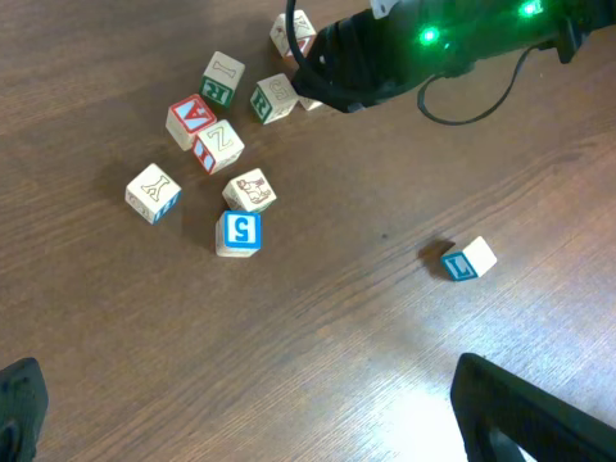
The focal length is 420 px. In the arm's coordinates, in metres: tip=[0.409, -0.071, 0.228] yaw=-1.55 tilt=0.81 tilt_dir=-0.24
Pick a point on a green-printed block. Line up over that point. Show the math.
Green-printed block: pixel (217, 91)
Going straight down, the gripper lands at: (166, 371)
Gap right in the picture: about 0.026 m
Gap up in the picture: about 0.238 m
Picture right, in the arm's axes = (cos(yaw), sin(yaw)) = (cos(-1.55), sin(-1.55)) = (0.021, -1.000)
Picture up, in the arm's axes = (-sin(yaw), cos(yaw)) = (1.000, 0.021)
Move = gap right * picture right + gap up * picture up = 0.026 * (0.021, -1.000) + 0.238 * (1.000, 0.021) = (0.239, -0.021) m
Goal = tip + move = (0.409, -0.071) + (0.239, -0.021) = (0.648, -0.092) m
Length of the move = sqrt(0.239^2 + (-0.021)^2) = 0.240 m
Lined up already (within 0.02 m)? 0.240 >= 0.02, so no
